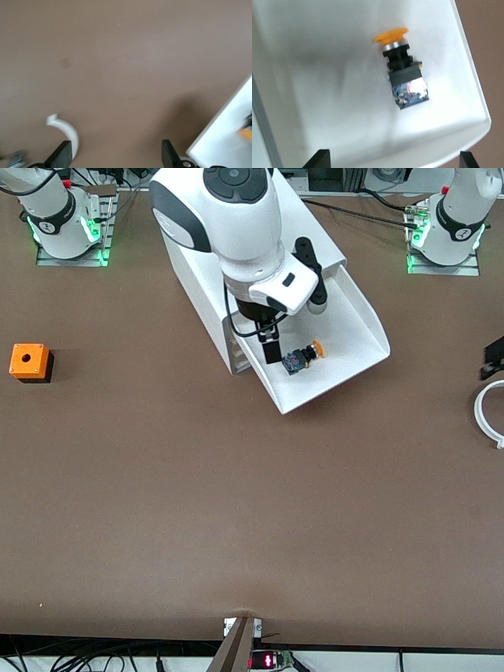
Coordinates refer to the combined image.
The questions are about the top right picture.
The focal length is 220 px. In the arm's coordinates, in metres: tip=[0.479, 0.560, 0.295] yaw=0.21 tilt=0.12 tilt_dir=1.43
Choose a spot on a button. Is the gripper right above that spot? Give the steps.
Button: at (401, 70)
Going straight down, the gripper lands at: (398, 127)
Offset right in the image ≈ 0.006 m
Offset up in the image ≈ 0.064 m
Image right, in the arm's axes = (cos(yaw), sin(yaw)) = (cos(0.21), sin(0.21)) = (0.978, 0.208)
Image up, in the arm's axes = (-sin(yaw), cos(yaw)) = (-0.208, 0.978)
Move = offset right * image right + offset up * image up = 0.006 * (0.978, 0.208) + 0.064 * (-0.208, 0.978) = (-0.007, 0.064) m
New position = tip + move = (0.479, 0.560) + (-0.007, 0.064) = (0.472, 0.624) m
Length of the move = sqrt((-0.007)^2 + 0.064^2) = 0.064 m
Lined up (within 0.02 m)? 0.064 >= 0.02, so no
